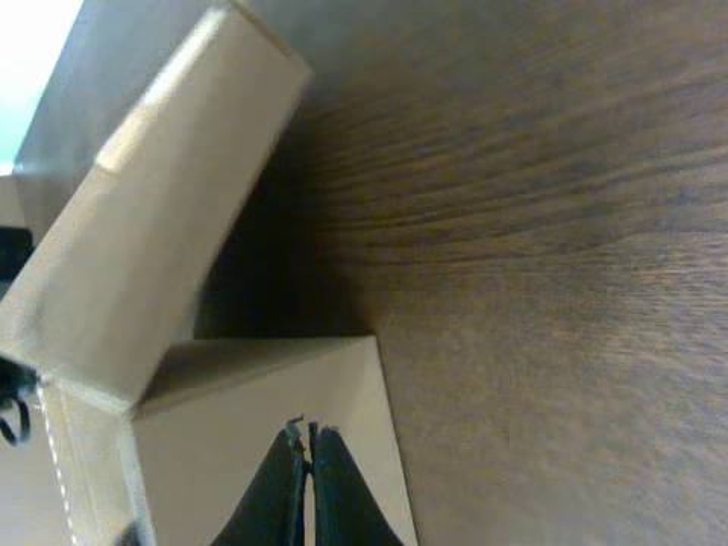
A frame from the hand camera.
Question: Please tell me the depth of the spot at pixel (354, 340) as seen from the camera. Roughly is fine.
Answer: 19 cm

Question: ok so the spot at pixel (382, 496) and the spot at pixel (483, 146), which one is further away from the camera in this shot
Answer: The spot at pixel (382, 496)

Question: Estimate depth: the spot at pixel (684, 299). Roughly is fine.
Answer: 12 cm

Question: How much distance separates the camera from the spot at pixel (76, 35)? Roughly is fine.
Answer: 41 cm

